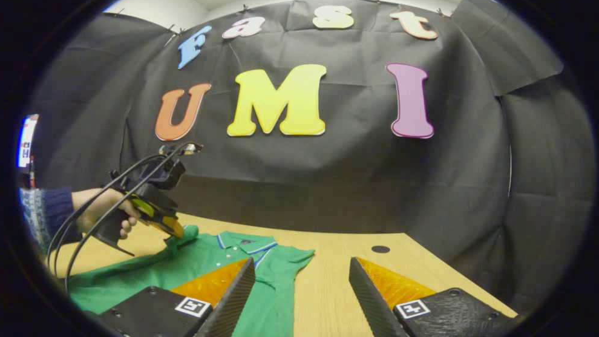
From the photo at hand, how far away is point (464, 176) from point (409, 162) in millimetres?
228

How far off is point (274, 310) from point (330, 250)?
0.924 ft

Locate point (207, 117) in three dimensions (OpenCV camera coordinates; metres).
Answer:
(-0.371, -0.235, 0.694)

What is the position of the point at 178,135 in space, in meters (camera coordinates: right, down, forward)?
(-0.518, -0.168, 0.705)

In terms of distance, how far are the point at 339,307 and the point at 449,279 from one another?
0.264 metres

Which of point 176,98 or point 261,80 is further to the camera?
point 176,98

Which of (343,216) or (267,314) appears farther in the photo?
(343,216)

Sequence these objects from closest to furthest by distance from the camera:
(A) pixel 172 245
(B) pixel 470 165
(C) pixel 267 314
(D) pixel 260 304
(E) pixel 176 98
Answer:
(C) pixel 267 314 < (D) pixel 260 304 < (A) pixel 172 245 < (B) pixel 470 165 < (E) pixel 176 98

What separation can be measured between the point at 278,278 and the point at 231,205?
0.406 m

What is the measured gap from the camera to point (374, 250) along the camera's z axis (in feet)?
1.524

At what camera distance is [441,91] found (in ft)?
1.631

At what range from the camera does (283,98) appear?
2.100 feet

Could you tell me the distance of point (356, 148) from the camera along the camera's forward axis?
1.884 feet

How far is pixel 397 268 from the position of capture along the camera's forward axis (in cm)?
35.4

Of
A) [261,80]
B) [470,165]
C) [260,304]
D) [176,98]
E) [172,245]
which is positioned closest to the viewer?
[260,304]

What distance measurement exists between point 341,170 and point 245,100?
457 millimetres

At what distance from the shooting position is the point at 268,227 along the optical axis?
64.6cm

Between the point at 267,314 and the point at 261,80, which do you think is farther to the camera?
the point at 261,80

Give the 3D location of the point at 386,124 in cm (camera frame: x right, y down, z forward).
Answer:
(26.9, -15.7, 54.8)

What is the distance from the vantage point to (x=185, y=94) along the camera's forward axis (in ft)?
2.433

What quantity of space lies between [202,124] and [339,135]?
0.532 m

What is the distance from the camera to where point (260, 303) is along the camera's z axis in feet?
0.799

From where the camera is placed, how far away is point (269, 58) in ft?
2.211
